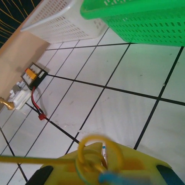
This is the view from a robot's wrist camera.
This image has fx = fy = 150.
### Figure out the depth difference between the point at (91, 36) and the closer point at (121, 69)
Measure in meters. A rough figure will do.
0.12 metres

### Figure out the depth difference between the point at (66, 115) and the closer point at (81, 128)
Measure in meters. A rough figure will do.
0.04 metres

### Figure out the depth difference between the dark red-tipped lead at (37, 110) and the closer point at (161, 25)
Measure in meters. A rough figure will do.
0.18 metres

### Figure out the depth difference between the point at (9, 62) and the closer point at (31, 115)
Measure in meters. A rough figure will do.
0.22 metres

